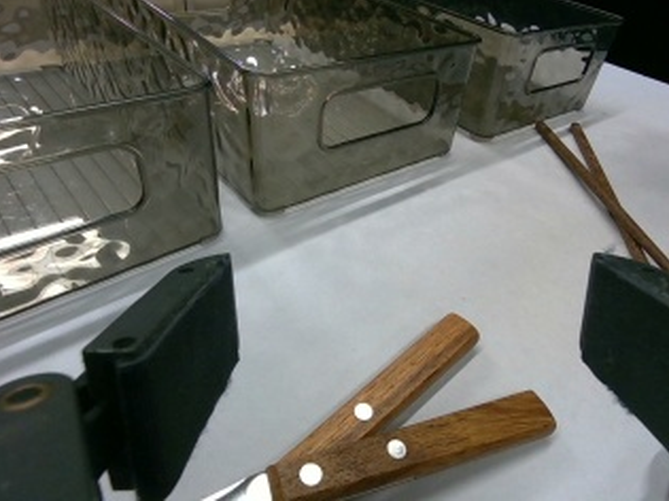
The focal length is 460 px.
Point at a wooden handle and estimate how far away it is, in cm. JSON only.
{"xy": [427, 357], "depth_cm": 17.2}
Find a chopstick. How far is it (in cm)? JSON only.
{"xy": [599, 187], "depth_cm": 29.7}
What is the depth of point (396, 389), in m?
0.160
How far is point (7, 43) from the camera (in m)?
0.328
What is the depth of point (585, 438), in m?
0.164
